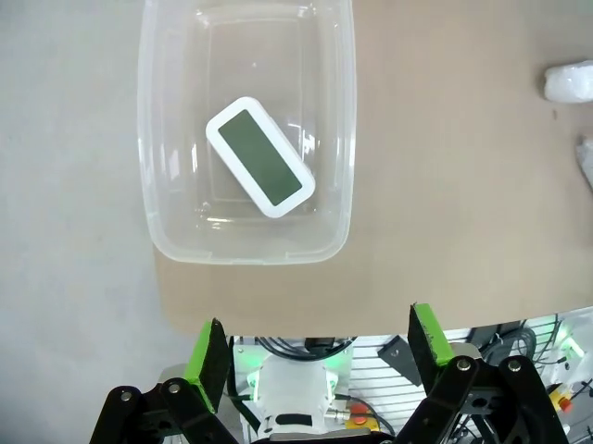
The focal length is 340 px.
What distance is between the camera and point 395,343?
25.18 inches

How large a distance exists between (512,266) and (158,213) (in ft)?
1.69

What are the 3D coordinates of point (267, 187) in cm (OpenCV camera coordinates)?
(-3.2, -4.3, 37.3)

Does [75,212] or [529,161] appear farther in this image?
[75,212]

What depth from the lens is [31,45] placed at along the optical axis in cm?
109.1

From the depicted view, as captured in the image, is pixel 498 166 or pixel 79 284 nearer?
pixel 498 166

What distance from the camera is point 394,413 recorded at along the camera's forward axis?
0.71 metres

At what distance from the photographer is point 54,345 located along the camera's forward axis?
148.2cm

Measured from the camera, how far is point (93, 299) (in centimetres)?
141.0

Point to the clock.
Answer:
[260,157]

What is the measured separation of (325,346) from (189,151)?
0.43 metres

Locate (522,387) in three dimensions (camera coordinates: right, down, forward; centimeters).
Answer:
(6.6, 4.7, 7.4)

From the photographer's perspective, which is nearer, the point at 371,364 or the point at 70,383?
the point at 371,364

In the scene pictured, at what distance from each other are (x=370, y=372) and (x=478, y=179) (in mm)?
468

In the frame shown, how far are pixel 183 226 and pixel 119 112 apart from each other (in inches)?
44.35

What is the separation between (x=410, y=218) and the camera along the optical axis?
1.429ft

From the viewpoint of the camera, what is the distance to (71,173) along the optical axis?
49.69 inches

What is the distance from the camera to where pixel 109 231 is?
1331 millimetres
